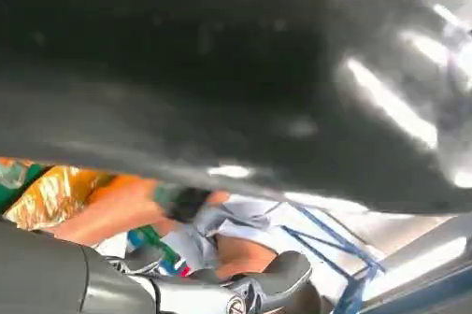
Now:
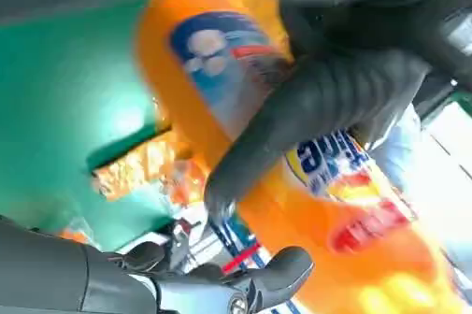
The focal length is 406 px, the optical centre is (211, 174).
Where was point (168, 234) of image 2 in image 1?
hidden
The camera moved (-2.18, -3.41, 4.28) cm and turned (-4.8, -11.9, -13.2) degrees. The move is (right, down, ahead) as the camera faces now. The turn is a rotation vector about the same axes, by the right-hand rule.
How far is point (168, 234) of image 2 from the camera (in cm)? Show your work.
Same point in image 1: hidden, so can't triangulate
Estimated depth ≈ 90.6 cm
